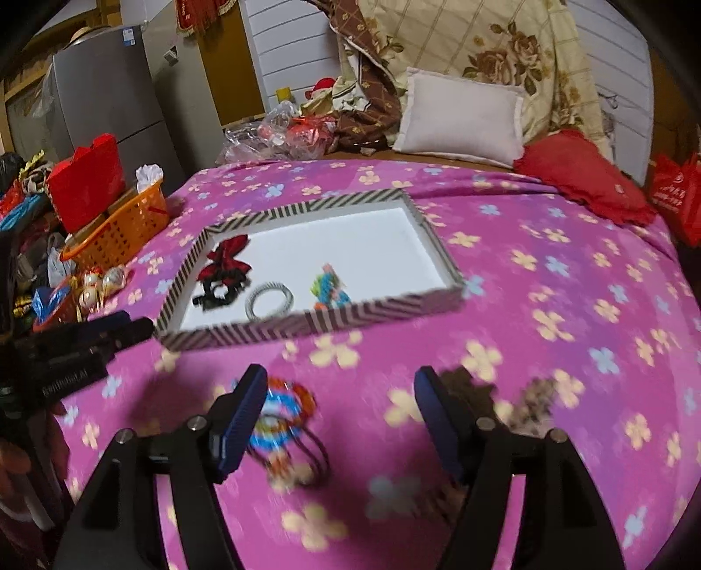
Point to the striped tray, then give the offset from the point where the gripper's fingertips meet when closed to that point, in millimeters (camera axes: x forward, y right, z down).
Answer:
(306, 322), offset (112, -29, -17)

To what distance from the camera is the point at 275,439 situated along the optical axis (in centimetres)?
18.4

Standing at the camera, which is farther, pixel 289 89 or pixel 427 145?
pixel 289 89

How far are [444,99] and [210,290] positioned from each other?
2.841ft

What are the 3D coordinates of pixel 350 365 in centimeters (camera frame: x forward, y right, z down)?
(23.1, 1.1, 5.8)

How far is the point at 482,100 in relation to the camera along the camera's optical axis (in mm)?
582

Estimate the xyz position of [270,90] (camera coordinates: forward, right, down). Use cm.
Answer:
(95.8, -32.2, -99.9)

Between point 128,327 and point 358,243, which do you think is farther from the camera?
point 358,243

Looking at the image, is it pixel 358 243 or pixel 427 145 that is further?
pixel 427 145

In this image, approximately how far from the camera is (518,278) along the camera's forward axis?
0.265 meters

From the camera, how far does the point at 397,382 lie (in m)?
0.211

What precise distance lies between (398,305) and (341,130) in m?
0.770

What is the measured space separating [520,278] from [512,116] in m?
0.710

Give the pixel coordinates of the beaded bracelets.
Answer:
[285,434]

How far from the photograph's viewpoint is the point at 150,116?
89.0 cm

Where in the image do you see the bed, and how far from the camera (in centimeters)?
(548, 272), 26.1 centimeters

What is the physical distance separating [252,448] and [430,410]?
0.158 m

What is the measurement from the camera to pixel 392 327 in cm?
25.1

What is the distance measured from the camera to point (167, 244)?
488 mm

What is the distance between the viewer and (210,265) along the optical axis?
34.5 cm
